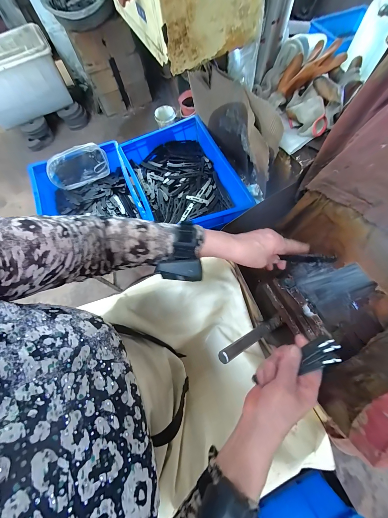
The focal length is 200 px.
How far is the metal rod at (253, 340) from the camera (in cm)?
36.8
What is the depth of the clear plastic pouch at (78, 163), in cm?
70.9
